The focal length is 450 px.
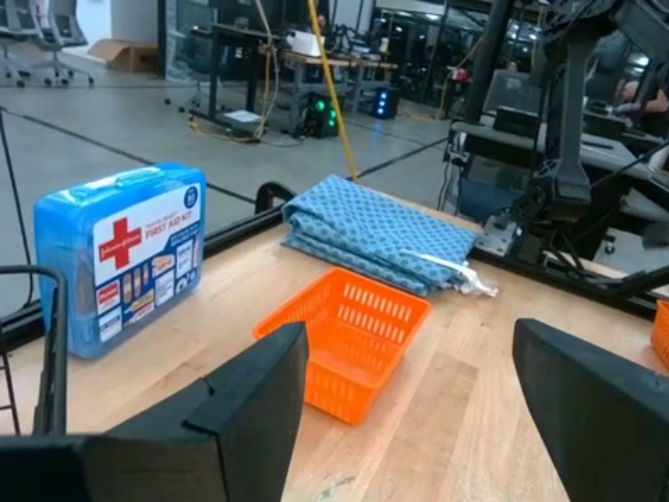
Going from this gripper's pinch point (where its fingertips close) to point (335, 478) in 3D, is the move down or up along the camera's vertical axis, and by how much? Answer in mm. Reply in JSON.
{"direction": "down", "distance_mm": 143}

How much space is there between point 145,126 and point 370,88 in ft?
8.45

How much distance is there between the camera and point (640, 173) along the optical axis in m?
1.01

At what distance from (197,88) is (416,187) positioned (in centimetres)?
306.6

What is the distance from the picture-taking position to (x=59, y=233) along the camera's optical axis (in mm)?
334

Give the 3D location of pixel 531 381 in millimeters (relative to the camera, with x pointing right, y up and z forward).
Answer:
(42, -28, 93)

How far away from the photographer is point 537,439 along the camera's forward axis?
1.252 feet

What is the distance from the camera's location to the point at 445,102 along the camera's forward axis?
209.41 inches

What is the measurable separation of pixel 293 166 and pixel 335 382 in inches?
143.77

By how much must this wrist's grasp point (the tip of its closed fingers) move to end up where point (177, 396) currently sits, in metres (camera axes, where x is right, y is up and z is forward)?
(-0.042, -0.002, -0.038)

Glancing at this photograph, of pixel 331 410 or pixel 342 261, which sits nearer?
pixel 331 410

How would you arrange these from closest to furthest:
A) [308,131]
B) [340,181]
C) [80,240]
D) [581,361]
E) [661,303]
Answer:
1. [581,361]
2. [80,240]
3. [661,303]
4. [340,181]
5. [308,131]

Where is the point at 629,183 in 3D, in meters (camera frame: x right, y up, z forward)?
(0.685, 0.158, 0.994)

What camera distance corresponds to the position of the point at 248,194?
124.30 inches

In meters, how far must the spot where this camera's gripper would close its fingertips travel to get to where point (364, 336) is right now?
0.38

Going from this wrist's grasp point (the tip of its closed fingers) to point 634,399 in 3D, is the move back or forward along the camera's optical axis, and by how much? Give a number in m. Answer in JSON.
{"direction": "back", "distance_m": 0.046}

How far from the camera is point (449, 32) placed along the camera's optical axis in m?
5.00

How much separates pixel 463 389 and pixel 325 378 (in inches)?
6.30

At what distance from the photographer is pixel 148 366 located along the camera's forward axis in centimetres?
39.5

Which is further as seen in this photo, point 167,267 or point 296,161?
point 296,161

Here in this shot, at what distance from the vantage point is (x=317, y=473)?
0.32 m

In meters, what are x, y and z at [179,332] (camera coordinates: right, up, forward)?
(-0.147, -0.078, 0.441)

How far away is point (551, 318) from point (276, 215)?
424 millimetres

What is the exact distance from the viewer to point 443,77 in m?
5.22

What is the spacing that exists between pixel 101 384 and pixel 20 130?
395.8cm

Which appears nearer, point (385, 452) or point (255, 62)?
point (385, 452)

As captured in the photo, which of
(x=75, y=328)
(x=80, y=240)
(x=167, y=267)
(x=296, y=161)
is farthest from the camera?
(x=296, y=161)
